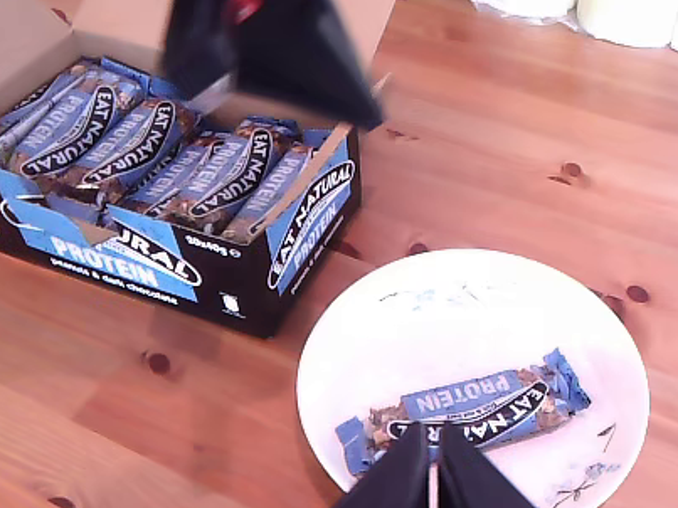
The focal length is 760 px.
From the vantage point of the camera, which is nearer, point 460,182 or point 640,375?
point 640,375

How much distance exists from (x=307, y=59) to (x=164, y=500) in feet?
0.90

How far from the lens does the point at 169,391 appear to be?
0.48m

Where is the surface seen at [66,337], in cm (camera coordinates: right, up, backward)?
(-17.4, -5.4, -51.2)

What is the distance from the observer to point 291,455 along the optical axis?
1.441ft

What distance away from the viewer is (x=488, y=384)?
427mm

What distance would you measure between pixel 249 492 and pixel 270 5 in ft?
0.92

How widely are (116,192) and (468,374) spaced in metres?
0.26

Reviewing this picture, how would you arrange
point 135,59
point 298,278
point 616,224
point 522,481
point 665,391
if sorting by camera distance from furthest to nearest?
point 135,59 → point 616,224 → point 298,278 → point 665,391 → point 522,481

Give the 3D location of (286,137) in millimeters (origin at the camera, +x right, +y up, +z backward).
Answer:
(-36, 83, -550)

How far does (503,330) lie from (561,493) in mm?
114

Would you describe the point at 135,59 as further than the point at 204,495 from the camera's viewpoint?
Yes

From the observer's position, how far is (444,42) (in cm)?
72.3

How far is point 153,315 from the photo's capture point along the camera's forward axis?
1.703ft

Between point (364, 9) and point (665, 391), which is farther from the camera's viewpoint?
point (364, 9)

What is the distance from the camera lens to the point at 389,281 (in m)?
0.48

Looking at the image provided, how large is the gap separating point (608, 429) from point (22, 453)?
33.4 centimetres

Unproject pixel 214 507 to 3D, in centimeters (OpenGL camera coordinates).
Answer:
(-6.8, -13.9, -42.2)

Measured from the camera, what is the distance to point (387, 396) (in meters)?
0.45

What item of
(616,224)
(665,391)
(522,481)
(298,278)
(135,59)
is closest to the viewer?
(522,481)

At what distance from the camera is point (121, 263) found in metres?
0.49

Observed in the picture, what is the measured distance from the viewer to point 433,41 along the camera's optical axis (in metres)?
0.73

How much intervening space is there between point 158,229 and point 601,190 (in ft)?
1.07
